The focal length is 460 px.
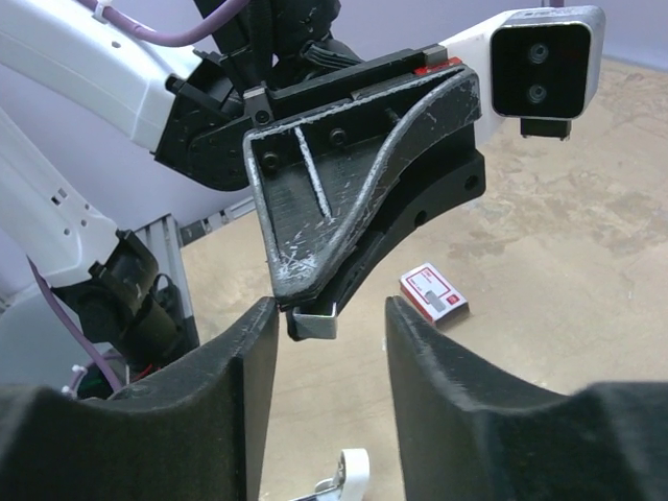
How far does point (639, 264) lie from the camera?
1.331 feet

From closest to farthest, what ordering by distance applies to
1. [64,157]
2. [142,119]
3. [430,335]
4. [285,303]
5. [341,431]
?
[430,335] → [285,303] → [142,119] → [341,431] → [64,157]

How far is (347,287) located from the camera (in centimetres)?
15.9

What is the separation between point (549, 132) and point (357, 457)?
221mm

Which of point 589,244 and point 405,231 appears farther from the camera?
point 589,244

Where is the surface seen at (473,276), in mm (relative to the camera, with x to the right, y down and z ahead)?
(141, 26, 458)

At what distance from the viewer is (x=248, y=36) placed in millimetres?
246

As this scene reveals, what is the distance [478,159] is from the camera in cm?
20.6

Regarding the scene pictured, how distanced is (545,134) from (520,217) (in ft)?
0.968

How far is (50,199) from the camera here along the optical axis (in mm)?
369

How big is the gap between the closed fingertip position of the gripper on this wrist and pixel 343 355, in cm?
30.1

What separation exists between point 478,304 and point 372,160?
0.293 meters

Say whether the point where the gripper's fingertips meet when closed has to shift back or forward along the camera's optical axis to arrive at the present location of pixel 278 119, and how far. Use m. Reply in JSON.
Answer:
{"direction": "forward", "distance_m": 0.050}

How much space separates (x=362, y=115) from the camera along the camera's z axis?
0.608ft

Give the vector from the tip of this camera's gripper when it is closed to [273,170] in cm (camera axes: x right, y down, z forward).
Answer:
(-2.4, -5.0, 3.6)

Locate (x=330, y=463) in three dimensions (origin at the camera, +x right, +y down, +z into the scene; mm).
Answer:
(-3, 173, 363)

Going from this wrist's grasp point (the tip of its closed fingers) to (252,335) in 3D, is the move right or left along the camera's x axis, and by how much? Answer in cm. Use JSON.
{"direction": "left", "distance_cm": 1.8}

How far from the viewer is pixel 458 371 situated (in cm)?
8.4

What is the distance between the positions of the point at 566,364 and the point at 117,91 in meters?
0.378

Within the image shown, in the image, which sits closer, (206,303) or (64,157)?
(206,303)

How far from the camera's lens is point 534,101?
206mm

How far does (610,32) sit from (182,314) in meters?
0.760

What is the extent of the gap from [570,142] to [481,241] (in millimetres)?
201

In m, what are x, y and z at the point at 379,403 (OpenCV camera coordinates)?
(0.039, 0.132, 0.389)

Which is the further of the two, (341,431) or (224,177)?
(341,431)

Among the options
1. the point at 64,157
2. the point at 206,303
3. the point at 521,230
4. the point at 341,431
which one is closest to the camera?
the point at 341,431

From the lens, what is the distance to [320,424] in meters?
0.392
